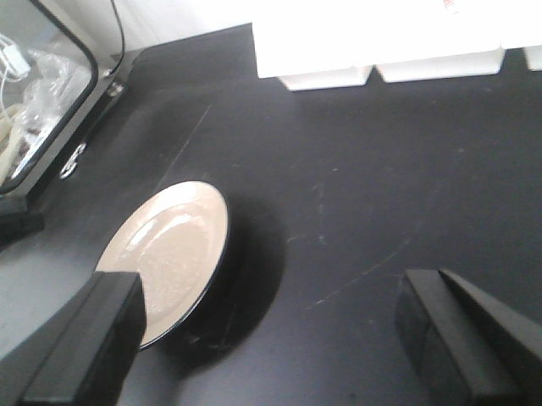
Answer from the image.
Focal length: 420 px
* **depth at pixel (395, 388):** 12.9 inches
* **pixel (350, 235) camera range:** 17.0 inches
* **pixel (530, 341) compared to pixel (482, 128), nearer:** pixel (530, 341)
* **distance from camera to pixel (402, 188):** 16.9 inches
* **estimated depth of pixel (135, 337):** 4.2 inches
